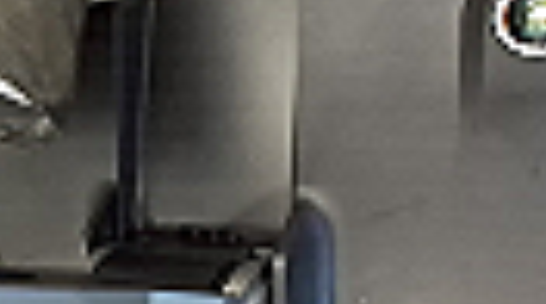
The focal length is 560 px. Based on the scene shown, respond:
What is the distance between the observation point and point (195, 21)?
56.7 centimetres

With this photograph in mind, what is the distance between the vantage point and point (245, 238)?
51.9cm

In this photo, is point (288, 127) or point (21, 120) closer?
point (21, 120)

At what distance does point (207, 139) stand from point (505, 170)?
26.5 cm

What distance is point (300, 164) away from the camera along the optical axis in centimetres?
46.0

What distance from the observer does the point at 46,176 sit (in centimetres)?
59.9

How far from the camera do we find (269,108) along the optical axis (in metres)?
0.515

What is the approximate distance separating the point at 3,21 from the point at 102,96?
0.609ft

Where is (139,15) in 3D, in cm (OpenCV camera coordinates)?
(-13.9, -14.2, 57.8)

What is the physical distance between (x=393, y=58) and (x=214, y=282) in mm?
215

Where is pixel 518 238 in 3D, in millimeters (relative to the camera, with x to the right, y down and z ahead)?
(167, 60, 402)

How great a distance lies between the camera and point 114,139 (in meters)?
0.554

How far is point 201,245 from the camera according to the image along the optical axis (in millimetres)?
508

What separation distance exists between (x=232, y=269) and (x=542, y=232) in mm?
220

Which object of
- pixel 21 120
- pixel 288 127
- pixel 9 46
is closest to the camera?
pixel 9 46

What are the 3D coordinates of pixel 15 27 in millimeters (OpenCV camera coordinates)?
(-183, -88, 386)

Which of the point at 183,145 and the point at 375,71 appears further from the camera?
the point at 183,145

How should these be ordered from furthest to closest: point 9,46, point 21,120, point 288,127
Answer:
point 288,127 → point 21,120 → point 9,46

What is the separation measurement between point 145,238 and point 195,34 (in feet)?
0.695

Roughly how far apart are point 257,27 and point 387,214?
0.707 ft

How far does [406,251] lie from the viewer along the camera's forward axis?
0.428 metres

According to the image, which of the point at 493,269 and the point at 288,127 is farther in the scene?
the point at 288,127

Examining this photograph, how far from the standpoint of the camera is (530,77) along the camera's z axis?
39.4cm
